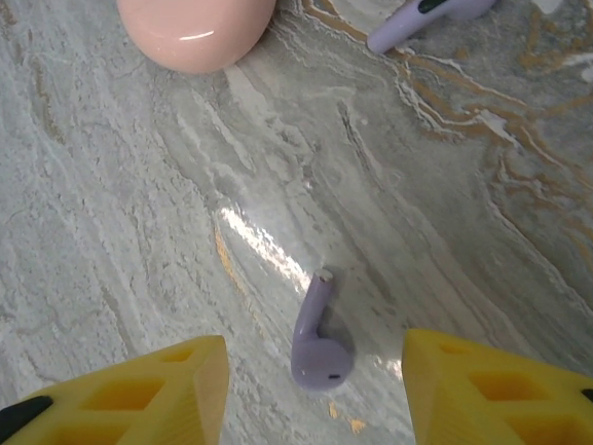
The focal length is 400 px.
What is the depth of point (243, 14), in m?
0.103
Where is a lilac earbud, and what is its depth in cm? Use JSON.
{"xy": [319, 347], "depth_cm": 11.1}
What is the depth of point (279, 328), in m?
0.123
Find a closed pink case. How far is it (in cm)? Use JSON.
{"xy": [198, 4], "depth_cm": 10.2}
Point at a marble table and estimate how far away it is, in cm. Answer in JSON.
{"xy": [493, 209], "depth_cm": 9.7}
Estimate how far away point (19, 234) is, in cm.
16.9
